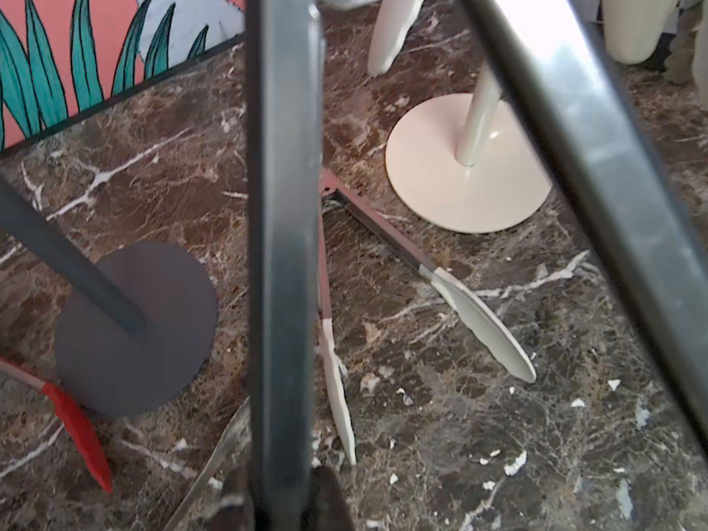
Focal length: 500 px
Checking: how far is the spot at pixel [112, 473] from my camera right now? Around 35.7 centimetres
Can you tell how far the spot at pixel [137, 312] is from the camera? Around 38.4 centimetres
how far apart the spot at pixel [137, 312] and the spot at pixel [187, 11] Around 33.0 centimetres
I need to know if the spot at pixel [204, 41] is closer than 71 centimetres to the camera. Yes
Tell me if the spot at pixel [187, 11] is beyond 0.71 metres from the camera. No
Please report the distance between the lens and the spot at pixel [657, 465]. Around 36.4 centimetres
